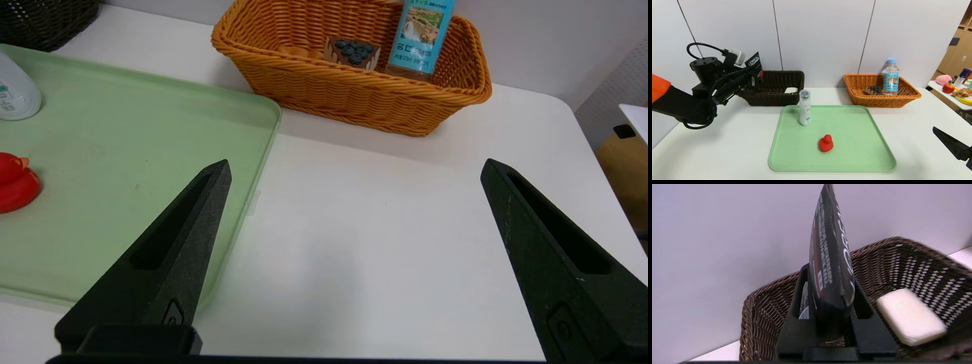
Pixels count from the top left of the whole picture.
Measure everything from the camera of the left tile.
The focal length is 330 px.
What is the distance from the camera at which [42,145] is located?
1.045 ft

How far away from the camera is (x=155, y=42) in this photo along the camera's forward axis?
46.4cm

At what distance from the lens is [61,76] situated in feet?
1.270

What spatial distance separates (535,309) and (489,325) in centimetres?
20.3

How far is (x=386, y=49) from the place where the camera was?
46.4 centimetres

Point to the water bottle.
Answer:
[421,34]

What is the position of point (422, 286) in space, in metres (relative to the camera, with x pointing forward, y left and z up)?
(0.278, -0.081, -0.084)

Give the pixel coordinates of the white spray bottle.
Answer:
(14, 93)

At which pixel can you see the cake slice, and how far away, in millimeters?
(352, 52), 389 millimeters

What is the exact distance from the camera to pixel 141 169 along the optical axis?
12.42 inches

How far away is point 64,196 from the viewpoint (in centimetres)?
28.6

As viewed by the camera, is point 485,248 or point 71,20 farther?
point 71,20

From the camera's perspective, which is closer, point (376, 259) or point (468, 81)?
point (376, 259)

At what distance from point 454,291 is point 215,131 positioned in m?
0.289

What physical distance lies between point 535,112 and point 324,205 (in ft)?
1.177

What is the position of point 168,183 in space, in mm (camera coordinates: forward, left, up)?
(309, 149, 3)

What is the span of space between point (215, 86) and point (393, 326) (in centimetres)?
32.6

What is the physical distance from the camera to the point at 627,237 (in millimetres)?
343

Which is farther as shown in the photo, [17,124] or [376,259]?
[17,124]

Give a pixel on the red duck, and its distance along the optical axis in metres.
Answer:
(14, 183), 0.264 metres

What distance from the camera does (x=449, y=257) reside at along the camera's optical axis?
0.985 ft
